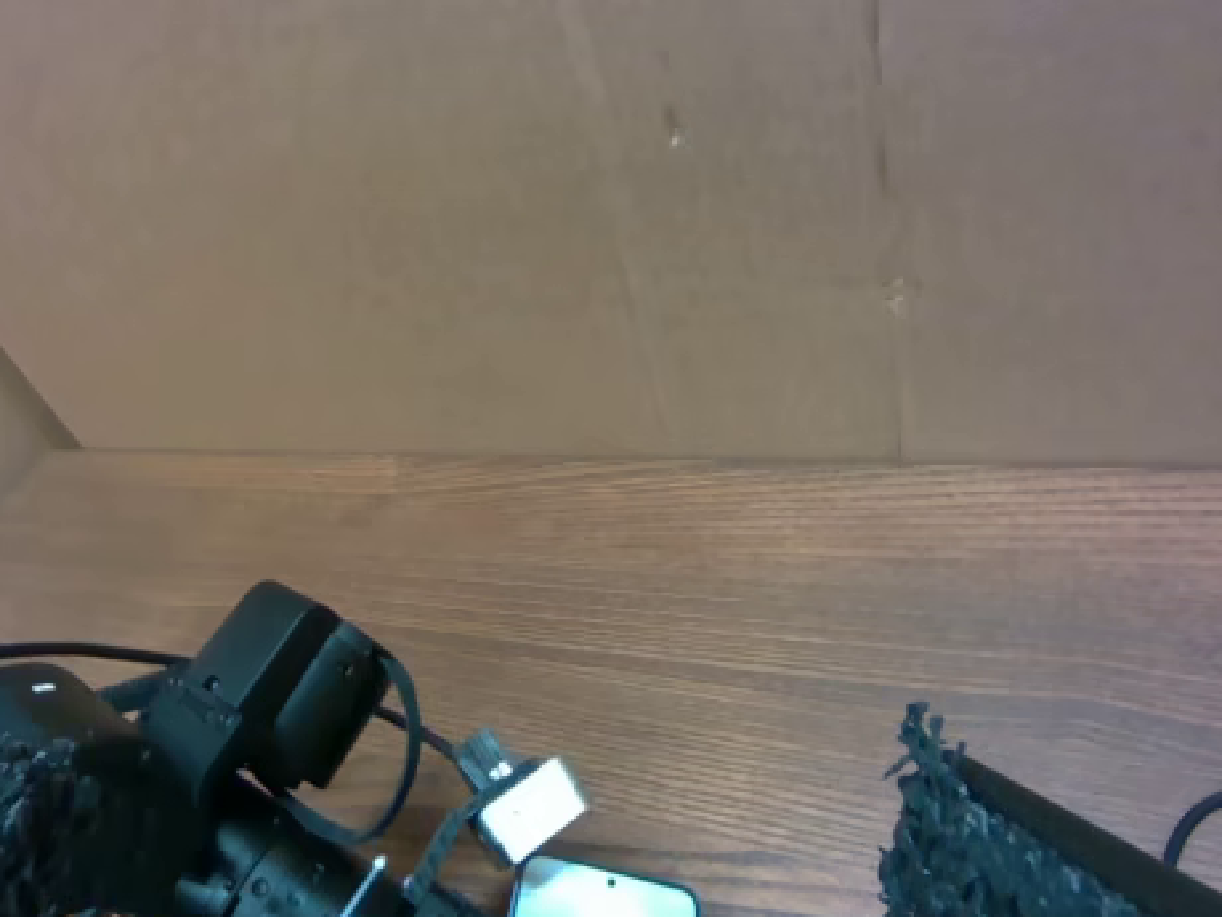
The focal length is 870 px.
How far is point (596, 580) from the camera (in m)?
0.543
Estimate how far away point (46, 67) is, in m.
0.583
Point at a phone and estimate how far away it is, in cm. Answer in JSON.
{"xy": [591, 913], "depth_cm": 34.8}
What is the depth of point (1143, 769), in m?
0.359
